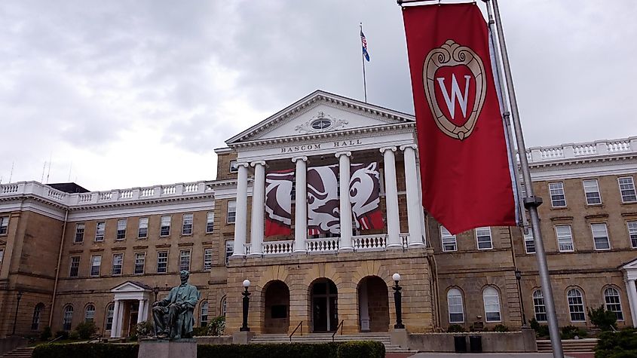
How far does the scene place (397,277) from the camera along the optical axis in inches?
1090

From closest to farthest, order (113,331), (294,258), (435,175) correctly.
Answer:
1. (435,175)
2. (294,258)
3. (113,331)

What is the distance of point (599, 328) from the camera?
33.0 m

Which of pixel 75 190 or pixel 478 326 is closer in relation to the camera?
pixel 478 326

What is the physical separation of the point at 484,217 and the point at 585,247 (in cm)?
3350

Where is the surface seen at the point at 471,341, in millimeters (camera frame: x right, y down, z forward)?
(7567, 8014, 25328)

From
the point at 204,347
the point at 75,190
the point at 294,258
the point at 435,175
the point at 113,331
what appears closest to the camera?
the point at 435,175

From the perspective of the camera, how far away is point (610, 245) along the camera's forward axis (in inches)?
1437

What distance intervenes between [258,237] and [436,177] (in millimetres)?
25747

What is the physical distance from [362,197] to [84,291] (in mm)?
29658

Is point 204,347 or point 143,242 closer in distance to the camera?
point 204,347

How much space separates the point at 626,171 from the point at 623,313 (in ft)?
33.6

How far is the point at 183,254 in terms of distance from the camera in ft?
149

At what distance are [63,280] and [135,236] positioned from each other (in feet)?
25.1

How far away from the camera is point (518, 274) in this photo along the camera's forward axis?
98.4 feet

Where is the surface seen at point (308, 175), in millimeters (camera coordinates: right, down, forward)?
(-634, -195, 33125)

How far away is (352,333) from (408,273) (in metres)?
4.74

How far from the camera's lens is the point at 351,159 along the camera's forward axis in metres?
34.6

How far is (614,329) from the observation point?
32.1 metres

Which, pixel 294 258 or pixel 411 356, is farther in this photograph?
pixel 294 258

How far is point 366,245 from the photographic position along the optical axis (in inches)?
1265

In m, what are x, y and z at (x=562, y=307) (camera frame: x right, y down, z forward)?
(17.06, 9.00, 35.78)

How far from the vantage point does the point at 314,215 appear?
106 feet
